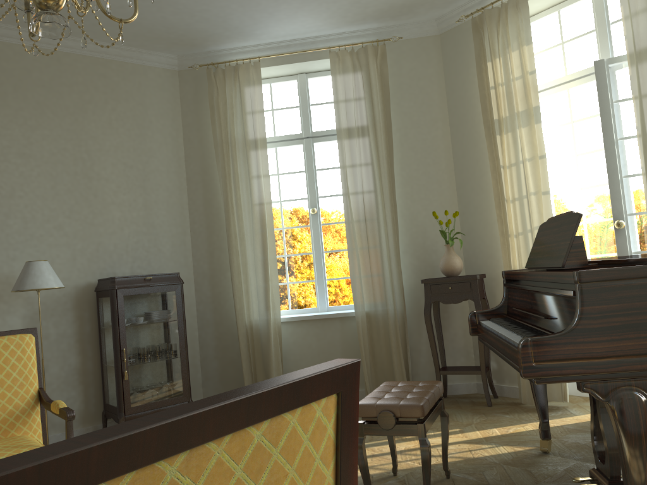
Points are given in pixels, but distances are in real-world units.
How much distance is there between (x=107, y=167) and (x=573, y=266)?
425 centimetres

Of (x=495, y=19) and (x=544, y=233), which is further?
(x=495, y=19)

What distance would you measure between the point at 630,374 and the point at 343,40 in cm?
434

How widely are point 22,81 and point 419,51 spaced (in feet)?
12.0

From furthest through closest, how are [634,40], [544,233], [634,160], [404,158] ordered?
[404,158] > [634,160] > [634,40] > [544,233]

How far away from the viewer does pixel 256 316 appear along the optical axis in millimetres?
5423

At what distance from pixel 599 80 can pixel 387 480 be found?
332 centimetres

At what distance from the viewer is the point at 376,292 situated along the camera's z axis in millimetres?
5295

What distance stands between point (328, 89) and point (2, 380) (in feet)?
13.8

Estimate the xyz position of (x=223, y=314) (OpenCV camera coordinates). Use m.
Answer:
(-1.01, 0.73, 5.63)

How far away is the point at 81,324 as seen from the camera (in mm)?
4982

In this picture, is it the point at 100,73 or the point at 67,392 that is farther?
the point at 100,73

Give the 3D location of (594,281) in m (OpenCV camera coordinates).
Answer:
(1.06, 0.15, 2.18)

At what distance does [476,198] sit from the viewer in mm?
5233

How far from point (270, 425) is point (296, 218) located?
205 inches

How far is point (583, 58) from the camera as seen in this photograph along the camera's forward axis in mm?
4724

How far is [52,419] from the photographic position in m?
4.76

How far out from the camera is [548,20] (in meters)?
4.96

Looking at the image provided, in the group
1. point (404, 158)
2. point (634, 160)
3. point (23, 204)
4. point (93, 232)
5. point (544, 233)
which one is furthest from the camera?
point (404, 158)

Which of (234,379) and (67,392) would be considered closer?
(67,392)

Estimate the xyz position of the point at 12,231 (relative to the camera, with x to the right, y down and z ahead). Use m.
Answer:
(-2.62, -0.09, 4.73)

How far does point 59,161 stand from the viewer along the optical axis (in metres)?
5.01

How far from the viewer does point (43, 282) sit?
4.28m
